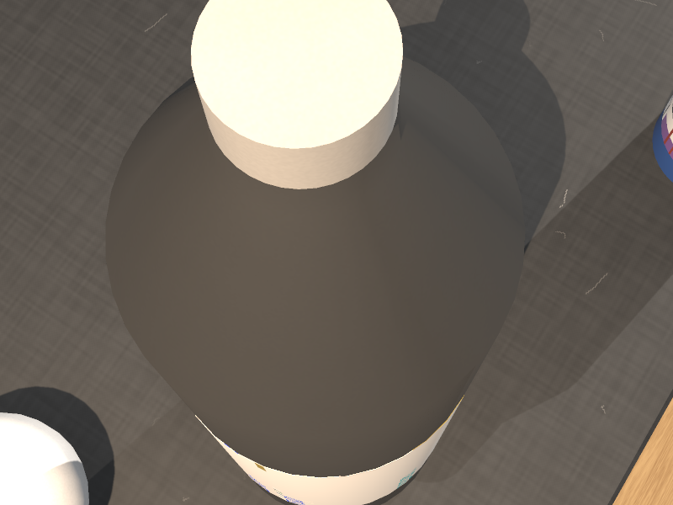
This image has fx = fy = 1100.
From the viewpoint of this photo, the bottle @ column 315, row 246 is 18.0 centimeters away.
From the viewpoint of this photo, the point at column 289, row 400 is 20.9 centimeters away.
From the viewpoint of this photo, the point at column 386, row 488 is 37.2 centimeters away.
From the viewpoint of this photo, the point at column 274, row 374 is 20.5 centimeters away.
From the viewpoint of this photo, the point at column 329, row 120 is 15.2 centimeters away.
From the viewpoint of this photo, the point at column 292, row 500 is 39.0 centimeters away.
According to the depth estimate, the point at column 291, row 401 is 21.0 centimeters from the camera.
